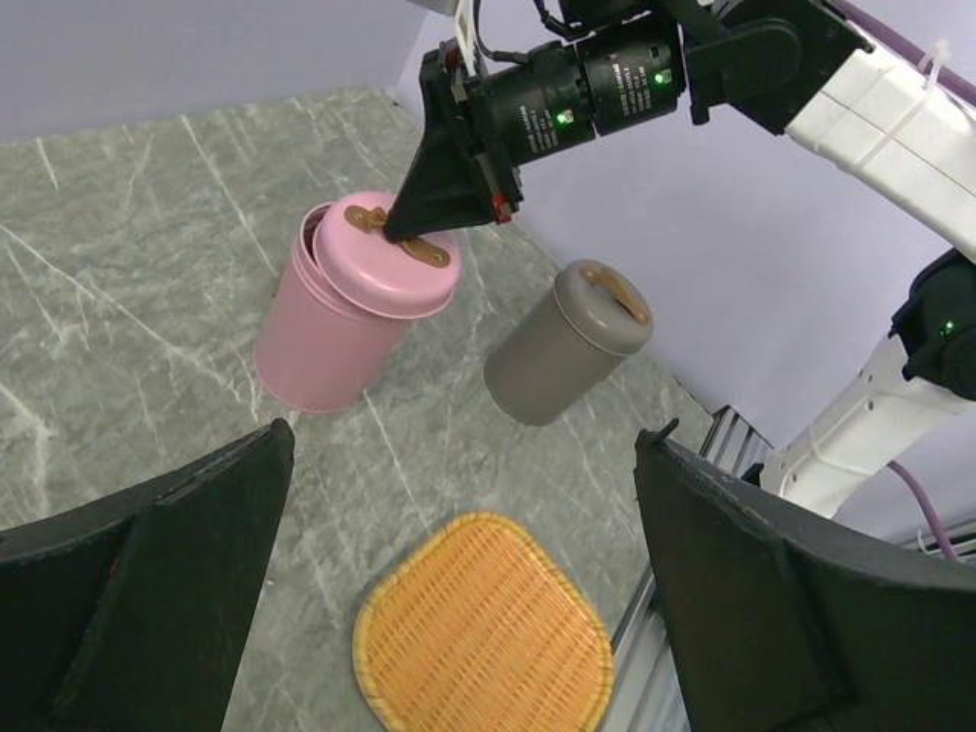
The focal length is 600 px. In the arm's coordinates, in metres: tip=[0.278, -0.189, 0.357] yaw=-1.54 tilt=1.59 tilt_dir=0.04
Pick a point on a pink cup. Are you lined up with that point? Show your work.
Pink cup: pixel (354, 290)
Going straight down, the gripper lands at: (226, 703)
Error right in the image ≈ -0.007 m (measured parallel to the ground, though from here the point appears right of the landing spot)
Error up in the image ≈ 0.224 m
Image right, in the arm's axes = (cos(yaw), sin(yaw)) = (cos(-1.54), sin(-1.54)) = (0.031, -1.000)
Image up, in the arm's axes = (-sin(yaw), cos(yaw)) = (1.000, 0.031)
Move = error right × image right + error up × image up = -0.007 × (0.031, -1.000) + 0.224 × (1.000, 0.031) = (0.224, 0.014) m
Target = tip + move = (0.278, -0.189) + (0.224, 0.014) = (0.502, -0.175) m
Length of the move = √(0.224² + 0.014²) = 0.224 m
Lined up (within 0.02 m)? 0.224 ≥ 0.02, so no
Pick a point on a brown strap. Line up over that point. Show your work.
Brown strap: pixel (607, 278)
Going straight down, the gripper lands at: (226, 703)
Error right in the image ≈ 0.219 m
Error up in the image ≈ 0.353 m
Image right, in the arm's axes = (cos(yaw), sin(yaw)) = (cos(-1.54), sin(-1.54)) = (0.031, -1.000)
Image up, in the arm's axes = (-sin(yaw), cos(yaw)) = (1.000, 0.031)
Move = error right × image right + error up × image up = 0.219 × (0.031, -1.000) + 0.353 × (1.000, 0.031) = (0.360, -0.208) m
Target = tip + move = (0.278, -0.189) + (0.360, -0.208) = (0.638, -0.397) m
Length of the move = √(0.360² + (-0.208)²) = 0.416 m
Lined up before the move (within 0.02 m)? 0.416 ≥ 0.02, so no
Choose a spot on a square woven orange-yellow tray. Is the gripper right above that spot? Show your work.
Square woven orange-yellow tray: pixel (476, 639)
Going straight down, the gripper lands at: (226, 703)
Error right in the image ≈ 0.176 m
Error up in the image ≈ 0.065 m
Image right, in the arm's axes = (cos(yaw), sin(yaw)) = (cos(-1.54), sin(-1.54)) = (0.031, -1.000)
Image up, in the arm's axes = (-sin(yaw), cos(yaw)) = (1.000, 0.031)
Move = error right × image right + error up × image up = 0.176 × (0.031, -1.000) + 0.065 × (1.000, 0.031) = (0.070, -0.174) m
Target = tip + move = (0.278, -0.189) + (0.070, -0.174) = (0.348, -0.363) m
Length of the move = √(0.070² + (-0.174)²) = 0.188 m
Lined up (within 0.02 m)? 0.188 ≥ 0.02, so no
